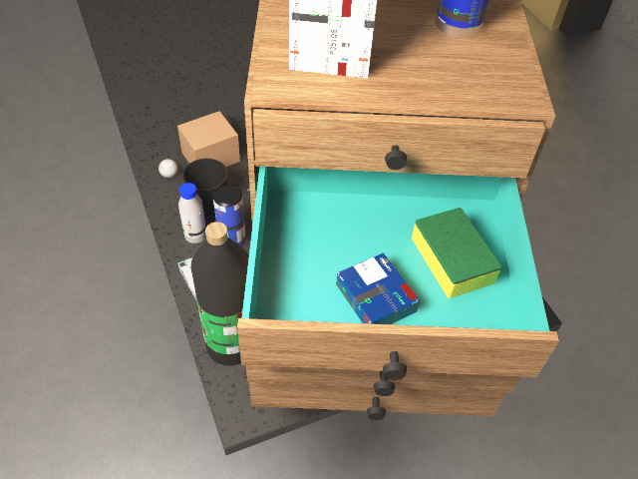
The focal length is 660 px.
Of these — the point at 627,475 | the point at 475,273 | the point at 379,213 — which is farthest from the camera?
the point at 627,475

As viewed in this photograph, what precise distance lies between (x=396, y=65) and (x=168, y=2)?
3.860 feet

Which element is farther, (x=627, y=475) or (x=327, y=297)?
(x=627, y=475)

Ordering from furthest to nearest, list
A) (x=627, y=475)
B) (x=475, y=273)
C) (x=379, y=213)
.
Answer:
(x=627, y=475) > (x=379, y=213) > (x=475, y=273)

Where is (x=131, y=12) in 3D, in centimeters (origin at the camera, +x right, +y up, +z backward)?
(-51.0, 61.5, -179.3)

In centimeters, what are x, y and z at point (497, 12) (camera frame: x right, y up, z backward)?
(25.7, 32.6, -95.1)

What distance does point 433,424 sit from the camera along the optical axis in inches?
73.67

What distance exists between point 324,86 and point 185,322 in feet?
1.808

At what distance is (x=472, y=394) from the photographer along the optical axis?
0.927m

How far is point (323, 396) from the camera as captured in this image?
94.5cm

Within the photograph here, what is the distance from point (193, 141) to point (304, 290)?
24.32 inches

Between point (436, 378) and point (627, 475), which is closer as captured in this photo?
point (436, 378)

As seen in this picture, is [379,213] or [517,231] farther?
[379,213]

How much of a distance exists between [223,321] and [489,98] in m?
0.512

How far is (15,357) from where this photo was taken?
1955mm

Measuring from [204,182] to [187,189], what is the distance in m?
0.149

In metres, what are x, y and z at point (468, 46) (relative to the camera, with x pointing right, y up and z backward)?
(0.202, 0.261, -0.896)

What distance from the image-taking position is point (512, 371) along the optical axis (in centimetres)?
79.4

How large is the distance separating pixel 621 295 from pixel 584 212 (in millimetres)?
367

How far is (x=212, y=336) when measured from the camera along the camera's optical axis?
107.1 cm

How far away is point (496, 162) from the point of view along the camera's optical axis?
2.810 feet

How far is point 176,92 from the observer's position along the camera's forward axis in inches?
62.56

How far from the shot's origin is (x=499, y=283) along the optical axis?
2.912ft
